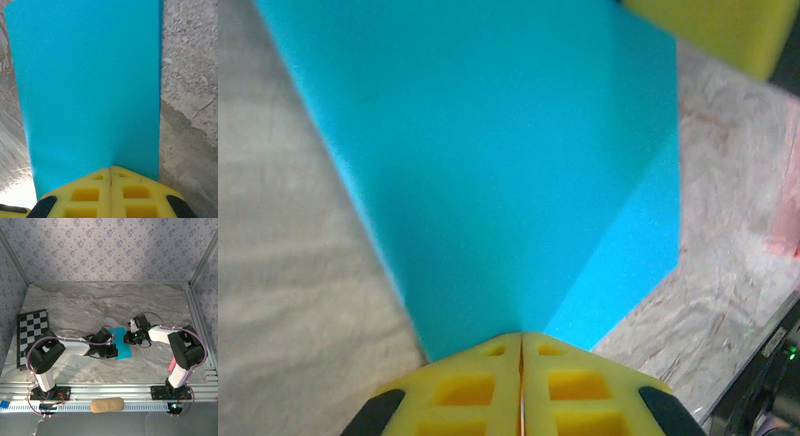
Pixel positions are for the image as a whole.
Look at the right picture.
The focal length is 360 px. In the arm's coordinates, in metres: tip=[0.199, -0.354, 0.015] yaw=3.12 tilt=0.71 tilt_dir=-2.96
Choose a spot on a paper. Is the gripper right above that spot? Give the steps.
Paper: pixel (491, 163)
Going straight down, the gripper lands at: (515, 350)
Error right in the picture ~ -0.007 m
Error up in the picture ~ 0.050 m
Picture right, in the arm's axes = (cos(yaw), sin(yaw)) = (cos(3.12), sin(3.12)) = (-1.000, 0.022)
Picture up, in the arm's axes = (-sin(yaw), cos(yaw)) = (-0.022, -1.000)
Move = error right * picture right + error up * picture up = -0.007 * (-1.000, 0.022) + 0.050 * (-0.022, -1.000) = (0.006, -0.050) m
Target = tip + move = (0.199, -0.354) + (0.006, -0.050) = (0.205, -0.404) m
Distance to move = sqrt(0.006**2 + (-0.050)**2) = 0.050 m
Lined up (within 0.02 m)? 0.050 >= 0.02, so no
